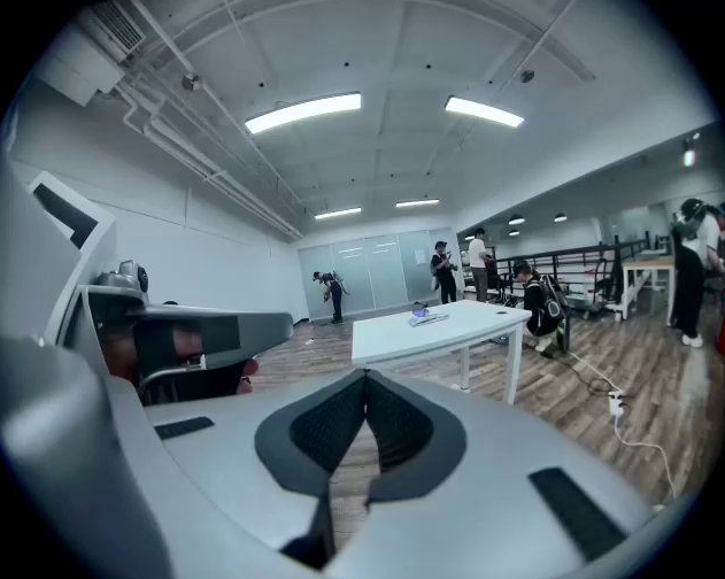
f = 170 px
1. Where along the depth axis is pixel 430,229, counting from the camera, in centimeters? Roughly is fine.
522 centimeters
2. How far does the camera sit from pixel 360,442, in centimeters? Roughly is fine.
92 centimeters
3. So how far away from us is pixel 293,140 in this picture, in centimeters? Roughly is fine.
240 centimeters
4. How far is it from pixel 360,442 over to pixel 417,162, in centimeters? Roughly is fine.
507 centimeters
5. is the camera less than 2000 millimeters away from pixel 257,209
no
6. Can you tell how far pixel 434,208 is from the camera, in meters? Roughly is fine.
5.18 meters
